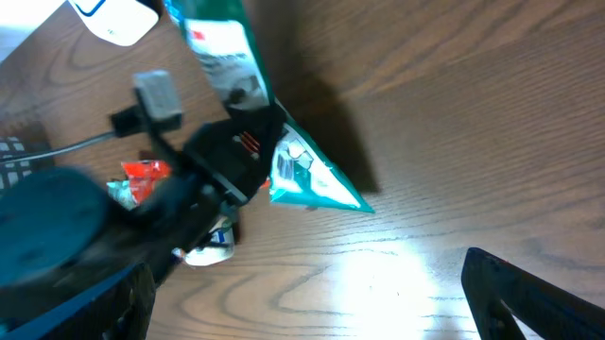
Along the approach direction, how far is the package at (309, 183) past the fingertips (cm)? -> about 22.6 cm
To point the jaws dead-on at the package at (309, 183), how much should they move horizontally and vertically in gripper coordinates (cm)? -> 0.9 cm right and 8.3 cm down
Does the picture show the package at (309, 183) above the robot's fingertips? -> yes
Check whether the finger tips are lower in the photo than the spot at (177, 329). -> no
